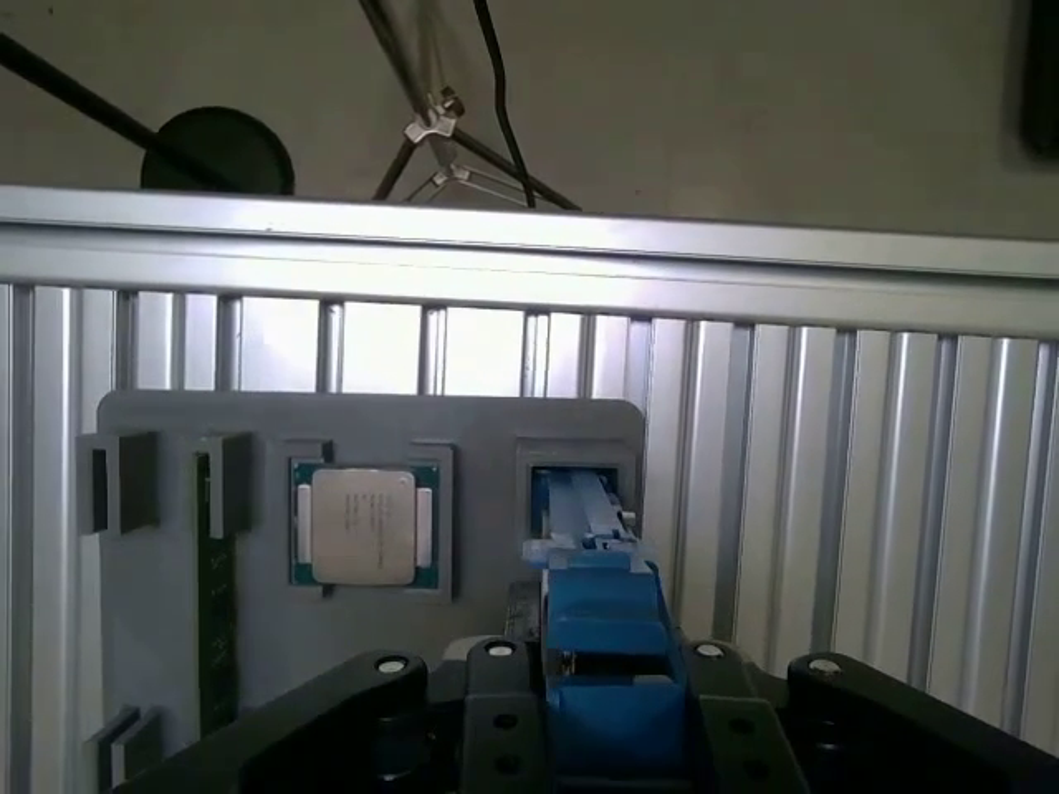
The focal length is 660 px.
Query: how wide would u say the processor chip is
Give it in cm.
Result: 3.8
